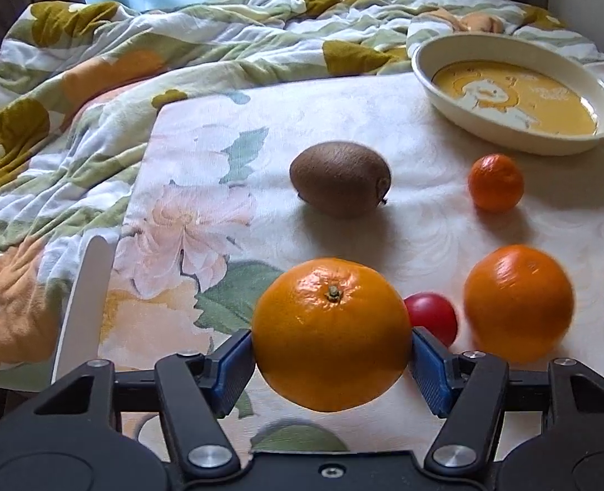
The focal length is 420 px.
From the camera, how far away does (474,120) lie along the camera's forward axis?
271mm

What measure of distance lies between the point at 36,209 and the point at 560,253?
71.6 cm

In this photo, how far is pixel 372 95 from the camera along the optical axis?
1.153ft

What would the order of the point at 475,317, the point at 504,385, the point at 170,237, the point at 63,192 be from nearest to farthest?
the point at 504,385, the point at 475,317, the point at 170,237, the point at 63,192

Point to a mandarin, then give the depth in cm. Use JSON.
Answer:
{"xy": [495, 182], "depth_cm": 22.9}

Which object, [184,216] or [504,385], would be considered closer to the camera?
[504,385]

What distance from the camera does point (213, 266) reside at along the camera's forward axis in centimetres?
24.1

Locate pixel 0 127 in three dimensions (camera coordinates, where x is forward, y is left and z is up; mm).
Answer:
(689, 650, 247)

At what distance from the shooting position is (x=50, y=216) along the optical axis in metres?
0.576

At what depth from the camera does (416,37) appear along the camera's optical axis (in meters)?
0.735

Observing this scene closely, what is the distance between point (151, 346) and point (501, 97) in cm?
34.4

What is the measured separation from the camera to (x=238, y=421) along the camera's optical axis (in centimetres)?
18.0

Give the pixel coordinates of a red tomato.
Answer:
(433, 316)

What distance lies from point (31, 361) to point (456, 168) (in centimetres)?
58.8

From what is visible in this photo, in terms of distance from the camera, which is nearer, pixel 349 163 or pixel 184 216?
pixel 349 163

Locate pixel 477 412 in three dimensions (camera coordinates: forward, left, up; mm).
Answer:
(72, -34, -33)

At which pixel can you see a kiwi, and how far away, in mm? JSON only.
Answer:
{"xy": [340, 179], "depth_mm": 229}

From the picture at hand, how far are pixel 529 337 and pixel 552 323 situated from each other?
0.043 ft

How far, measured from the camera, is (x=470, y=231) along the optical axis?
240mm

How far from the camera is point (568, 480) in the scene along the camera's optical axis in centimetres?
4.7
